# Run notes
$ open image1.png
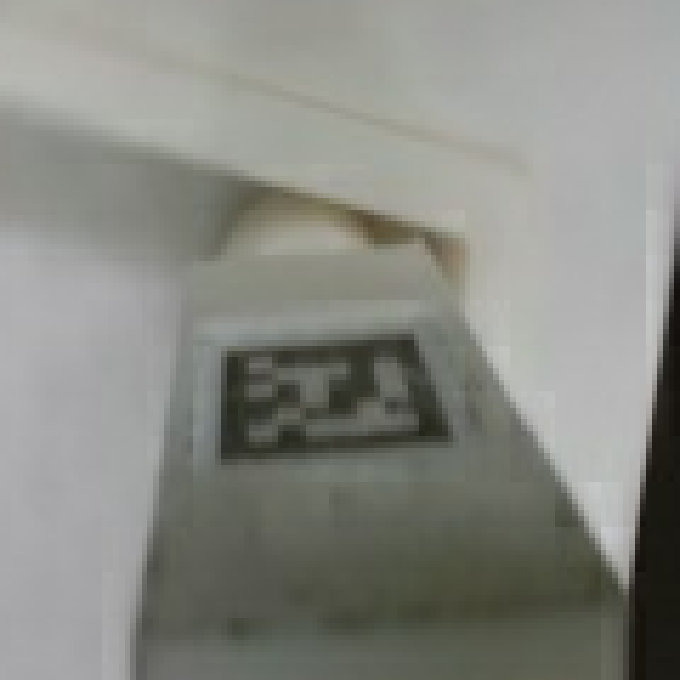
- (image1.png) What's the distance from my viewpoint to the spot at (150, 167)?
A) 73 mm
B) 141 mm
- B
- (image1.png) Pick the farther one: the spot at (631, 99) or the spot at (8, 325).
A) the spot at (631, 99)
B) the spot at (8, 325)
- B
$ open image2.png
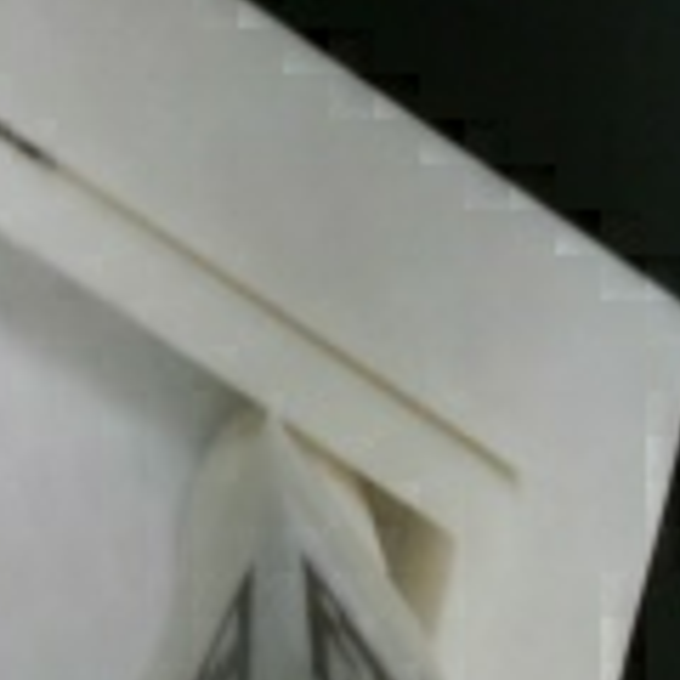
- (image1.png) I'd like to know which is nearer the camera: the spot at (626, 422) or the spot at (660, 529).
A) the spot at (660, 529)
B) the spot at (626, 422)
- B
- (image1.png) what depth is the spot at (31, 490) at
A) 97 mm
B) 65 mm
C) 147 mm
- C
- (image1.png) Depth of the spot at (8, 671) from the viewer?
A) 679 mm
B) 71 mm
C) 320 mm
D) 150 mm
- D
